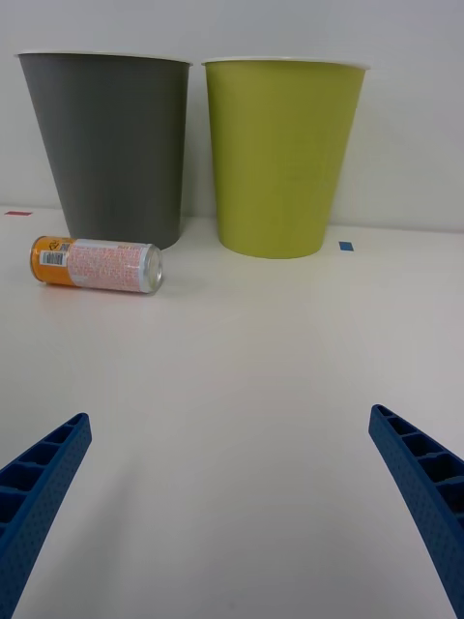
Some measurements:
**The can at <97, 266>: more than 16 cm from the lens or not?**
yep

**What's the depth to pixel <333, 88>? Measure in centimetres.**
approximately 40.9 cm

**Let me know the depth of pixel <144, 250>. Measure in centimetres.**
approximately 39.3 cm

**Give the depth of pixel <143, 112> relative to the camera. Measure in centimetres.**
approximately 42.3 cm

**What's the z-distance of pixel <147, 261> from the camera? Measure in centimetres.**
approximately 39.1 cm

